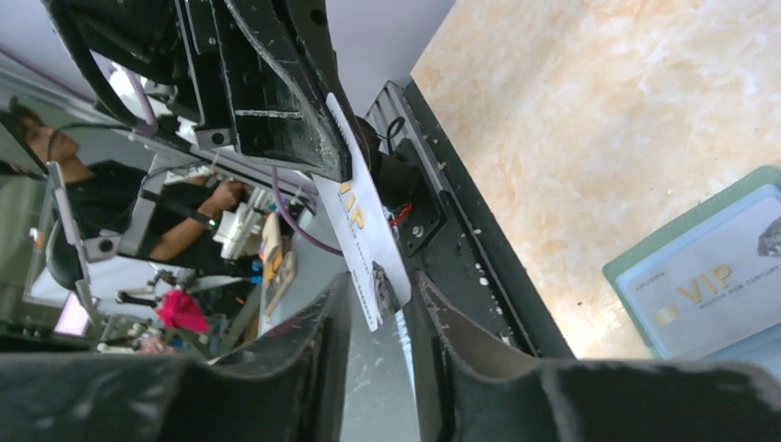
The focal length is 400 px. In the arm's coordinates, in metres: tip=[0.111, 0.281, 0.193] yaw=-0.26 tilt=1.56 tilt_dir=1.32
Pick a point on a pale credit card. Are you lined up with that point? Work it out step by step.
Pale credit card: pixel (704, 299)
Where the gripper would land if lowered straight down: (385, 280)
Gap right in the image ≈ 0.052 m
Gap up in the image ≈ 0.023 m (measured parallel to the ground, though from here the point appears below the landing spot)
Image right, in the arm's axes = (cos(yaw), sin(yaw)) = (cos(-0.26), sin(-0.26)) = (0.966, -0.257)
Image up, in the arm's axes = (-sin(yaw), cos(yaw)) = (0.257, 0.966)
Move = gap right * image right + gap up * image up = 0.052 * (0.966, -0.257) + 0.023 * (0.257, 0.966) = (0.056, 0.009) m
Target = tip + move = (0.111, 0.281) + (0.056, 0.009) = (0.167, 0.290) m
Distance to move = sqrt(0.056^2 + 0.009^2) = 0.057 m
Lined up (within 0.02 m)? 0.057 >= 0.02, so no
